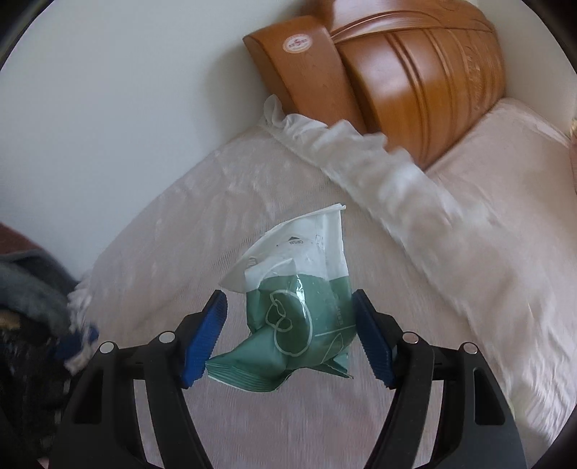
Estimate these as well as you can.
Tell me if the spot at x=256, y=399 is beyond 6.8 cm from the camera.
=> Yes
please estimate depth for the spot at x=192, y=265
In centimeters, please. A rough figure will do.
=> 27 cm
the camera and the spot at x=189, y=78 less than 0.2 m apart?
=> No
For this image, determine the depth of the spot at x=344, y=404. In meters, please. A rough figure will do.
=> 0.14 m
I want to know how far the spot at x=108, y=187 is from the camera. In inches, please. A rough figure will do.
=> 14 in
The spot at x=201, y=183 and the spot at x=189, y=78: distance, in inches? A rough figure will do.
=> 9 in
